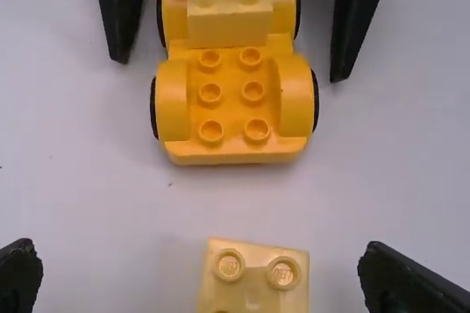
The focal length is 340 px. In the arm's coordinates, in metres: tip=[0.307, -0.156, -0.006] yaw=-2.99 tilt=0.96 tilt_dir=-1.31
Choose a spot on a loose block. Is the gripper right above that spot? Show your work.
Loose block: pixel (255, 300)
Where the gripper would land: (205, 266)
Gap right in the image ≈ 0.015 m
Gap up in the image ≈ -0.009 m
Image right, in the arm's axes = (cos(yaw), sin(yaw)) = (cos(-2.99), sin(-2.99)) = (-0.989, -0.151)
Image up, in the arm's axes = (-sin(yaw), cos(yaw)) = (0.151, -0.989)
Move = gap right · image right + gap up · image up = 0.015 · (-0.989, -0.151) + (-0.009) · (0.151, -0.989) = (-0.016, 0.007) m
Target = tip + move = (0.307, -0.156) + (-0.016, 0.007) = (0.291, -0.149) m
Distance to move = √((-0.016)² + 0.007²) = 0.017 m
Lined up (within 0.02 m)? 0.017 < 0.02, so yes
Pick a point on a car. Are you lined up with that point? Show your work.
Car: pixel (232, 110)
Where the gripper would land: (205, 266)
Gap right in the image ≈ 0.011 m
Gap up in the image ≈ 0.055 m
Image right, in the arm's axes = (cos(yaw), sin(yaw)) = (cos(-2.99), sin(-2.99)) = (-0.989, -0.151)
Image up, in the arm's axes = (-sin(yaw), cos(yaw)) = (0.151, -0.989)
Move = gap right · image right + gap up · image up = 0.011 · (-0.989, -0.151) + 0.055 · (0.151, -0.989) = (-0.003, -0.056) m
Target = tip + move = (0.307, -0.156) + (-0.003, -0.056) = (0.304, -0.212) m
Distance to move = √((-0.003)² + (-0.056)²) = 0.056 m
Lined up (within 0.02 m)? 0.056 ≥ 0.02, so no
